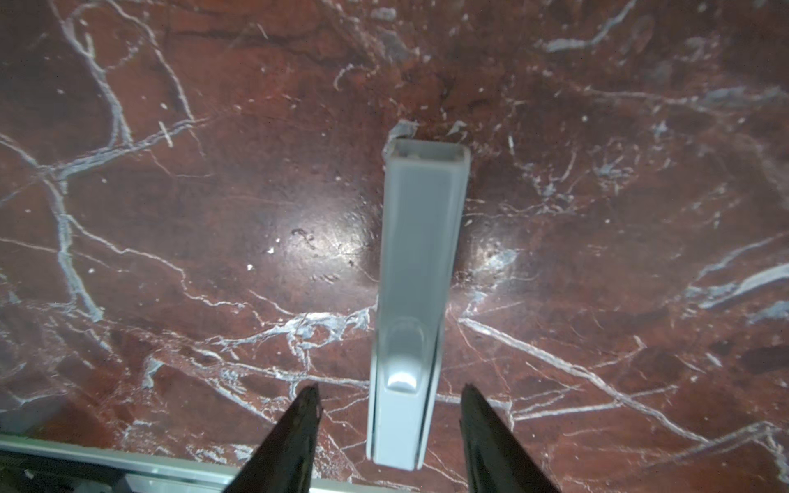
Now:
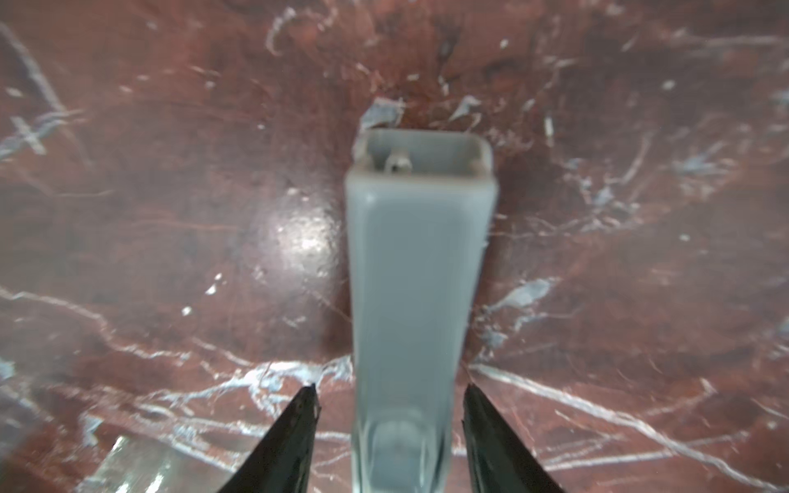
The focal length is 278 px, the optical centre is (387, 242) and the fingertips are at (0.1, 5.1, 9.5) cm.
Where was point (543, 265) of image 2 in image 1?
[511, 239]
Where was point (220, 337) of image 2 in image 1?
[271, 290]
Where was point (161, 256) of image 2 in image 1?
[239, 223]
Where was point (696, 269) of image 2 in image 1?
[618, 244]
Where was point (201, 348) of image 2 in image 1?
[255, 299]
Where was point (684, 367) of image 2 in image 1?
[620, 325]
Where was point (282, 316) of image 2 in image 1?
[321, 274]
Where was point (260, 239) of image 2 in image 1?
[312, 213]
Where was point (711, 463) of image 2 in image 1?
[652, 415]
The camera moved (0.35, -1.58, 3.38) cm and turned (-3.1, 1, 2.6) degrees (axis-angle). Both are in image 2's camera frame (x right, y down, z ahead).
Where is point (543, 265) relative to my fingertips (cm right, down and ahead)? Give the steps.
Same point in image 1: (511, 239)
Lens distortion: small
Corrected for the turn = (511, 239) rotated by (3.1, -1, -2.6) degrees = (505, 219)
Parallax in y = 219 - 265 = -46 px
Pixels from centre = 219 - 242 = -23 px
Depth = (focal length · move down - pixels from centre · move ahead) / parallax = (278 · (-1.58) - (-23) · 3.38) / (-46) = (-439.24 - (-77.74)) / (-46) = -361.5 / (-46) = 7.9 cm
Right of the camera = (x - centre x) · depth / focal length = (543 - 387) · 7.9 / 278 = 4.4 cm
Down from the camera = (y - centre y) · depth / focal length = (265 - 242) · 7.9 / 278 = 0.7 cm
From the fingertips = (right, down, depth) - fingertips = (4.4, 0.7, 7.9) - (0.1, 5.1, 9.5) = (4.3, -4.4, -1.6) cm
Between the fingers? no
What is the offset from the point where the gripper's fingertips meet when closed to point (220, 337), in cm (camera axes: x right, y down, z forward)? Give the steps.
Same point in image 1: (271, 290)
Lens distortion: small
Corrected for the turn = (271, 290) rotated by (3.1, -1, -2.6) degrees = (268, 280)
Parallax in y = 280 - 337 = -57 px
Pixels from centre = 280 - 242 = 38 px
Depth = (focal length · move down - pixels from centre · move ahead) / parallax = (278 · (-1.58) - 38 · 3.38) / (-57) = (-439.24 - 128.44) / (-57) = -567.68 / (-57) = 10.0 cm
Right of the camera ≈ -6.0 cm
Down from the camera ≈ 3.2 cm
From the fingertips = (right, down, depth) - fingertips = (-6.0, 3.2, 10.0) - (0.1, 5.1, 9.5) = (-6.1, -1.9, 0.5) cm
Between the fingers? no
